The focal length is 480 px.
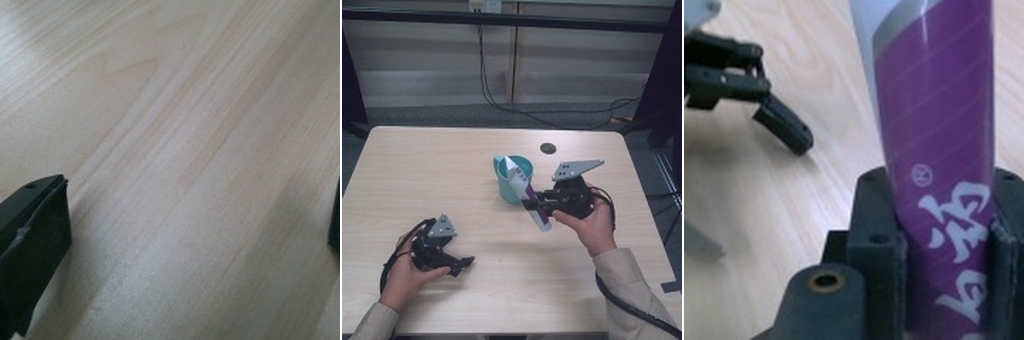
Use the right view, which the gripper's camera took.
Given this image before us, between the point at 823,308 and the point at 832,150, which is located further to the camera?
the point at 832,150

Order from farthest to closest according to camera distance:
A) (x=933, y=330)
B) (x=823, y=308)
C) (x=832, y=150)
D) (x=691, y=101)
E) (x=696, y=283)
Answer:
(x=832, y=150)
(x=691, y=101)
(x=696, y=283)
(x=933, y=330)
(x=823, y=308)

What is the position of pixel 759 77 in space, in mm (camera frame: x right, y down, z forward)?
(-56, -55, 293)

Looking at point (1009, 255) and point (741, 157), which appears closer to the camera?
point (1009, 255)

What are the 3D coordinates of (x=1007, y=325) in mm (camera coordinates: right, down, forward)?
(25, 26, 77)

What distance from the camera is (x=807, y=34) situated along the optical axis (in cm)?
41.0

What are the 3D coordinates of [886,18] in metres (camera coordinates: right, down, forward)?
(0.005, -0.023, 0.072)

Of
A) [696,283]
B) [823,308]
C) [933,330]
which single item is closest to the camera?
[823,308]

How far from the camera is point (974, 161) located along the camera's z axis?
0.077m

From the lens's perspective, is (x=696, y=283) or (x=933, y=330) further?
(x=696, y=283)

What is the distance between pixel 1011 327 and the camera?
7.6 cm

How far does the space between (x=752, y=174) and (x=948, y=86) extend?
9.90 inches

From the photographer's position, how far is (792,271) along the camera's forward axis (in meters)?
0.257

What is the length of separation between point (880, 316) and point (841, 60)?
321mm

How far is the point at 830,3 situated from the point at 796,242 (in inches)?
10.11

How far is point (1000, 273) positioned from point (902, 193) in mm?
21

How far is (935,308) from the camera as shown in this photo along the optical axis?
83mm

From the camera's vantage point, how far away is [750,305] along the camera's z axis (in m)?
0.248

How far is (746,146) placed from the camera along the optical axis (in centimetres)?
33.0

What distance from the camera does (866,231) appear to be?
78 mm

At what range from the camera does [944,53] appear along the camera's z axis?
71 millimetres

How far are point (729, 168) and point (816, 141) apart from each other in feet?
0.195
